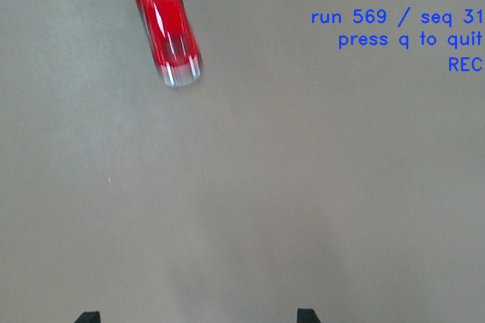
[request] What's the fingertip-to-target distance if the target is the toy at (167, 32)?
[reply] 0.278 metres
